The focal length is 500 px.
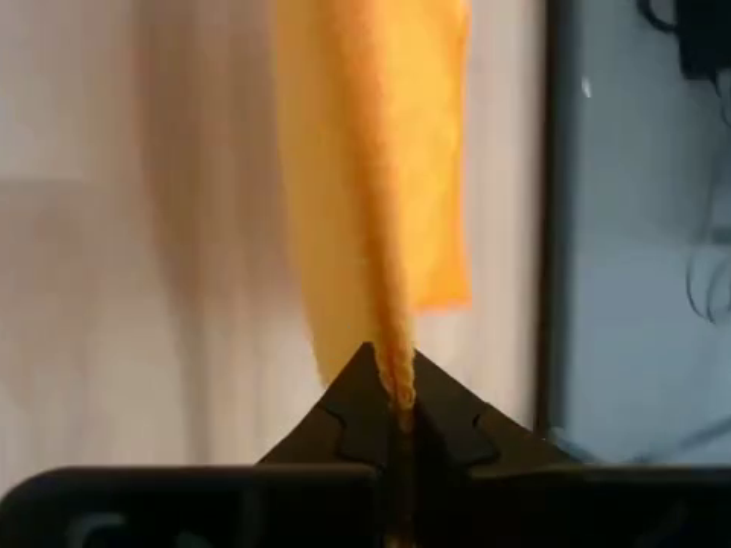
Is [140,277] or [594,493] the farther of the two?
[140,277]

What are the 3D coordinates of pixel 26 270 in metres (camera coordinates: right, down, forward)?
(-0.144, -0.002, 0.204)

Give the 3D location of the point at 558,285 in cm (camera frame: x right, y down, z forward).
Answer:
(14.3, 0.9, 37.2)

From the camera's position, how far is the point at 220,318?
0.822 ft

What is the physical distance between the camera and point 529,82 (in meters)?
0.359

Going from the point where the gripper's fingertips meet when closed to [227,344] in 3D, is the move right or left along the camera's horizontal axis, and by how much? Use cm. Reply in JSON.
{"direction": "left", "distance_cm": 7.8}

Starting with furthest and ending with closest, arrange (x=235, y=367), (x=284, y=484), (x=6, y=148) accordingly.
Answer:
(x=235, y=367), (x=6, y=148), (x=284, y=484)

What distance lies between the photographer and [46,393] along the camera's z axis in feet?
0.693

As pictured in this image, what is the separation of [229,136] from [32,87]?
0.084m

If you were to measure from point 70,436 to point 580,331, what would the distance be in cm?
34.9

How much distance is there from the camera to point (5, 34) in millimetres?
194

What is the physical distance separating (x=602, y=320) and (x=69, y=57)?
0.410 metres

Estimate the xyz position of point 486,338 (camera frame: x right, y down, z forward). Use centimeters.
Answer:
(8.6, 4.6, 35.4)

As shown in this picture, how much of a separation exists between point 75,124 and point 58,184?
28 millimetres

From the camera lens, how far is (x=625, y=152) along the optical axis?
0.416m

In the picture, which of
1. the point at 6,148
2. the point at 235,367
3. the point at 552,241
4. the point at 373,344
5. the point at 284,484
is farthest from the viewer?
the point at 552,241

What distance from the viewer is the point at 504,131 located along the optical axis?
0.349 metres

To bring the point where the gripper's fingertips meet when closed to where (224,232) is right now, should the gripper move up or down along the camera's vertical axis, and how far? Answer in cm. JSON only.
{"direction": "up", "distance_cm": 4.0}

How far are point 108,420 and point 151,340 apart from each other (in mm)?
41

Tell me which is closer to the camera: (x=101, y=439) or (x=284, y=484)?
(x=284, y=484)

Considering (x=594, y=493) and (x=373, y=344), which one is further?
(x=373, y=344)

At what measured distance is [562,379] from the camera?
378 mm

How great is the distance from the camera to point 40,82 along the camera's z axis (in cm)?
20.2

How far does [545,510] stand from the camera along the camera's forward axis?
4.2 cm

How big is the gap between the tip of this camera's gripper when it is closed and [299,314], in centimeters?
17.0

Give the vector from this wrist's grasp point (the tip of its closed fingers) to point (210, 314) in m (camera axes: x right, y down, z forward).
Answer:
(-0.085, 0.001, 0.139)

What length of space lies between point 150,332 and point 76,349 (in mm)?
32
